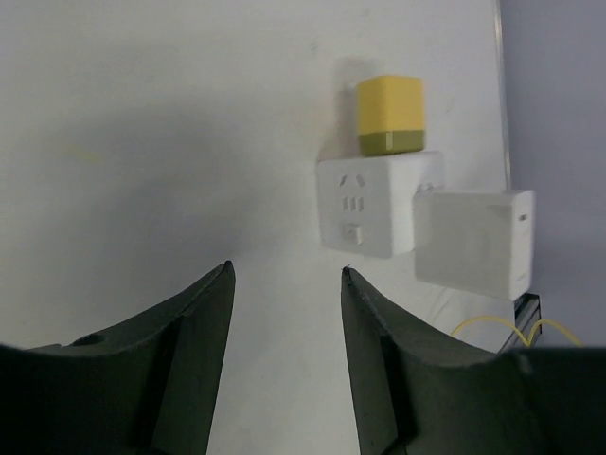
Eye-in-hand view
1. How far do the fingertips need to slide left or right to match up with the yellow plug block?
56 mm to the right, more or less.
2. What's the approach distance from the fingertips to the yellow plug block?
The yellow plug block is 114 mm ahead.
